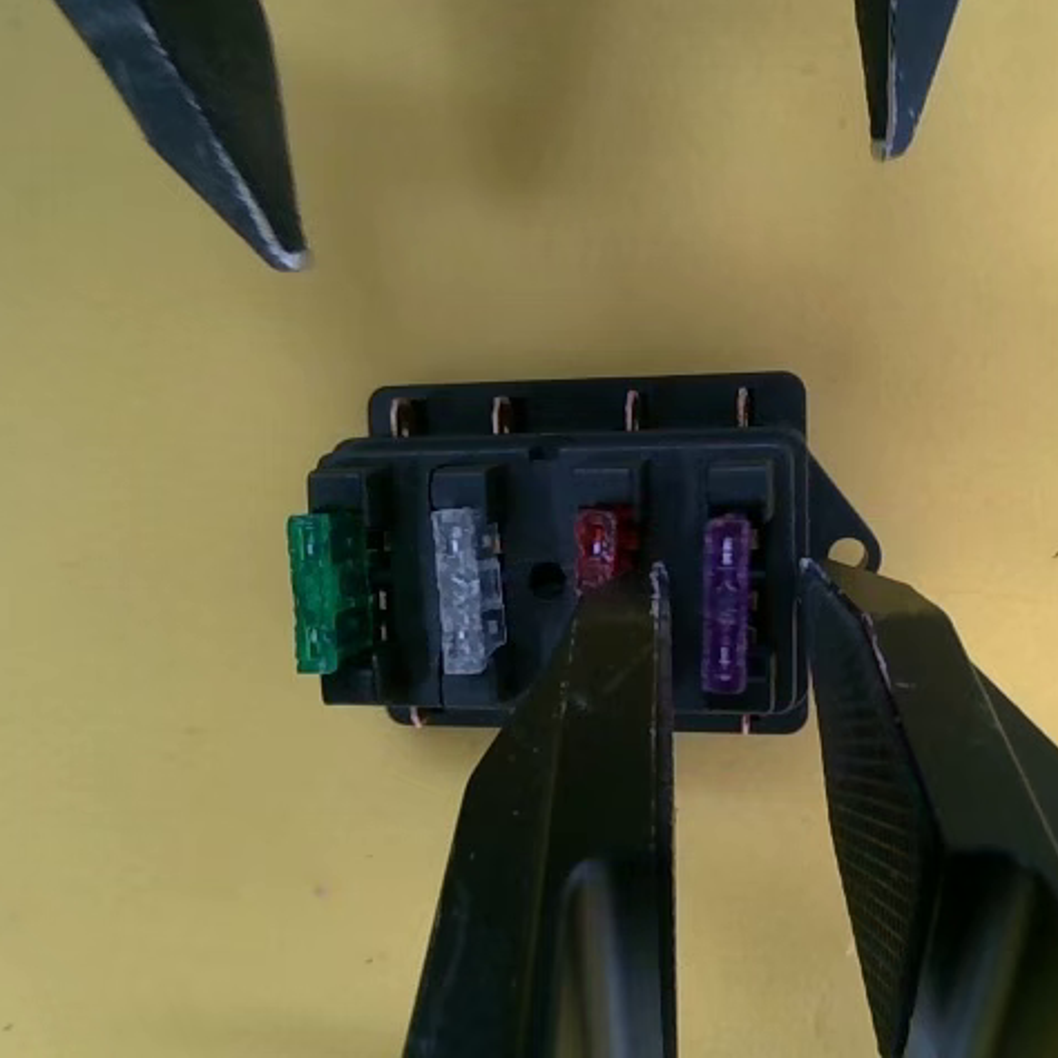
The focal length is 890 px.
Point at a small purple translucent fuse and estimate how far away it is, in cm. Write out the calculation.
Pixel: (726, 534)
Endpoints: (725, 693), (729, 517)
Size in pixels = √((729 − 725)² + (693 − 517)²) = 176 px
Physical size ≈ 2.2 cm
Depth = focal length × physical size / size in pixels = 890 × 2.2 / 176 = 11.1 cm
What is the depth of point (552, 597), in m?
0.12
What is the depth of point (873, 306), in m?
0.13
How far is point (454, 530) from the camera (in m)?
0.11
